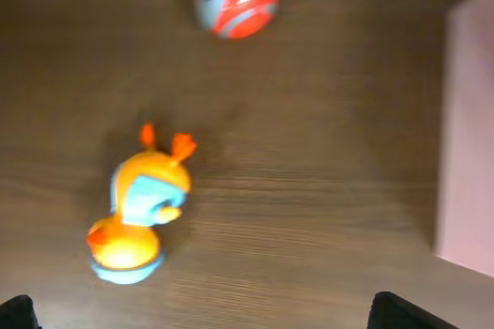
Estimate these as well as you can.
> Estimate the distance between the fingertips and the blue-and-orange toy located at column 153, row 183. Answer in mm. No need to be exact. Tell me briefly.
The gap is 159 millimetres.
